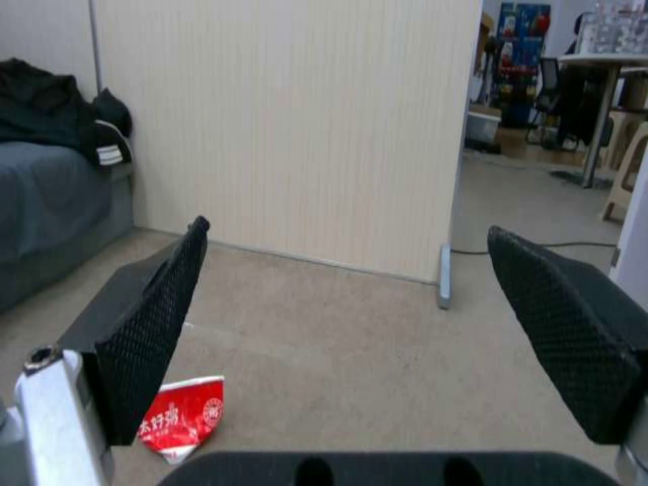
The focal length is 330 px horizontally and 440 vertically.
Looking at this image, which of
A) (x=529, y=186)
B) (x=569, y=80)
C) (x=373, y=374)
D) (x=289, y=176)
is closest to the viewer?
(x=373, y=374)

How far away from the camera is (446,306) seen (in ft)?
3.215

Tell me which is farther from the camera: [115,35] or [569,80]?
[569,80]

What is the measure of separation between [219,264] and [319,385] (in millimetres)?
560

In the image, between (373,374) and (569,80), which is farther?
(569,80)

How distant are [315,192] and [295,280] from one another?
23.4 cm

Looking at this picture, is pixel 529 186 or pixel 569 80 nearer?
pixel 529 186

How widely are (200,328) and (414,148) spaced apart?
73.2cm

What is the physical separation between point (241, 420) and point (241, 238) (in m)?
0.667

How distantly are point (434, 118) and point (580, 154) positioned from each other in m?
3.621

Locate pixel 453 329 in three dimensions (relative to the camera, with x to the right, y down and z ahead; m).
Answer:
(0.346, 0.175, 0.902)

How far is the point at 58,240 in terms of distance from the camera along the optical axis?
910 mm

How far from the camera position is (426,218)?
1063 millimetres

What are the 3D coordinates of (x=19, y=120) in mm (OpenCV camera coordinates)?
(-935, -284, 1002)

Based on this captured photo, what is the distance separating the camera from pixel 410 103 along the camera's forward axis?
1.004m

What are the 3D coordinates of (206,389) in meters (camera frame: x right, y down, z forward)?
(-0.210, 0.191, 0.578)

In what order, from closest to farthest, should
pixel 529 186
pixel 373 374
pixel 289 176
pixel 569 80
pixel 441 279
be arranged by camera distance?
pixel 373 374 < pixel 441 279 < pixel 289 176 < pixel 529 186 < pixel 569 80

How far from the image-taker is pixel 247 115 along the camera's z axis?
3.653ft

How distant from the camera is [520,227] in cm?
161.0

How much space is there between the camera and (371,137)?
104.7 centimetres

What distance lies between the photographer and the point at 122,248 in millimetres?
1172

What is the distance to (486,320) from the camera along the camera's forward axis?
949 millimetres

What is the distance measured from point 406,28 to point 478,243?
2.509 ft
